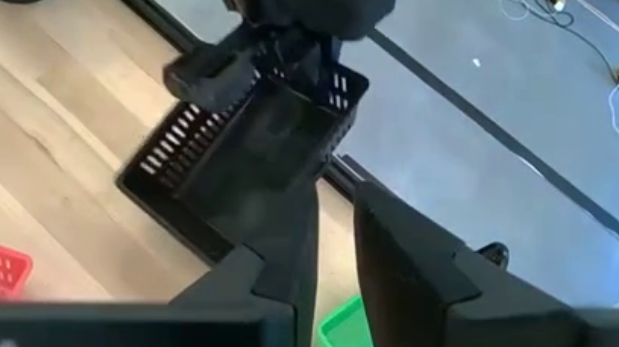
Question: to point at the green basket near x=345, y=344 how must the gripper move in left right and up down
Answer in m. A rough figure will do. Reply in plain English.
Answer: To line the gripper up with the green basket near x=345, y=344, it should move 0.04 meters right and 0.28 meters down.

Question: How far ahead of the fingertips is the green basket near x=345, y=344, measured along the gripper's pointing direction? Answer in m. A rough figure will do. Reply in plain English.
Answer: Moving straight along its axis, the tool tip reaches the level of the green basket near x=345, y=344 after 0.25 meters.

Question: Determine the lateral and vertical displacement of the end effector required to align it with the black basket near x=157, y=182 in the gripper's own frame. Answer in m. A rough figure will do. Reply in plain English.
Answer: The in-plane displacement from the gripper axis to the black basket near x=157, y=182 amounts to 0.13 meters left and 0.14 meters down.

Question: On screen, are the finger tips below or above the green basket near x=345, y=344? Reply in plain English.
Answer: In the picture, the finger tips are above the green basket near x=345, y=344.

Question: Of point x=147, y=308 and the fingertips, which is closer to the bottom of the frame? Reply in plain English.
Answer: Point x=147, y=308 is closer to the bottom edge than the fingertips.

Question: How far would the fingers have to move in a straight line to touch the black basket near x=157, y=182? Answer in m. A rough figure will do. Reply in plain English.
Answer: Distance from the fingertips to the black basket near x=157, y=182: 0.35 meters.

